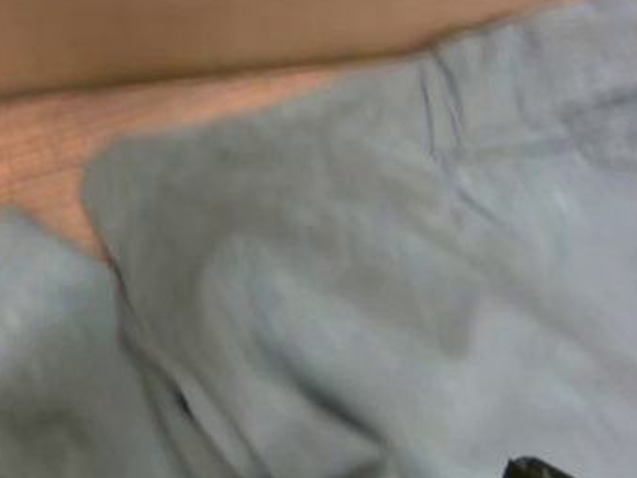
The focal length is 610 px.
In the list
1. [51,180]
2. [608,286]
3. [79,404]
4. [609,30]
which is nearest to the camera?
[79,404]

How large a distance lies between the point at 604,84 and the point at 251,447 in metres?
0.24

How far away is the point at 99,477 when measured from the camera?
0.24 meters

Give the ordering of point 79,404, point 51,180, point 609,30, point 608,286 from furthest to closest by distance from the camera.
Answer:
1. point 609,30
2. point 608,286
3. point 51,180
4. point 79,404

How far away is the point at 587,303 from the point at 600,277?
0.01 meters

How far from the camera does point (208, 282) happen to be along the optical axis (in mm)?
265

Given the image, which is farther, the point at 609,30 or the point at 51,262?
the point at 609,30

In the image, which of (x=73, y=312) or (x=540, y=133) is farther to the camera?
(x=540, y=133)

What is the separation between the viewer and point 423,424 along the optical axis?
10.44 inches

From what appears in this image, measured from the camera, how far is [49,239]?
25.8 centimetres

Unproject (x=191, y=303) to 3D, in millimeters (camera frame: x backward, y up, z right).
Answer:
(-261, -28, -56)

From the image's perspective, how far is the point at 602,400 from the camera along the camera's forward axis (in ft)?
0.92

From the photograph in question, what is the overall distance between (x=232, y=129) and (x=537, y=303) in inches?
6.18

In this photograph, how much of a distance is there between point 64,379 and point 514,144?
0.758ft

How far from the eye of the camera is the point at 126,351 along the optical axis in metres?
0.25

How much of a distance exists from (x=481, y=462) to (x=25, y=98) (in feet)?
0.86

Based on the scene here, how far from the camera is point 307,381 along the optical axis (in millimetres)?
262

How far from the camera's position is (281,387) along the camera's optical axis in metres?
0.26

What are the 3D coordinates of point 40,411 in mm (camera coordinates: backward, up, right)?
(-240, -74, -118)

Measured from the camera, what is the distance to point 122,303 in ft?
0.84

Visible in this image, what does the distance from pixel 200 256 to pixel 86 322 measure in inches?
2.28

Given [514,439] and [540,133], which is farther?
[540,133]

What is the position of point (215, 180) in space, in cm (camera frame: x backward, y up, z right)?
(-27.7, 2.7, -4.8)
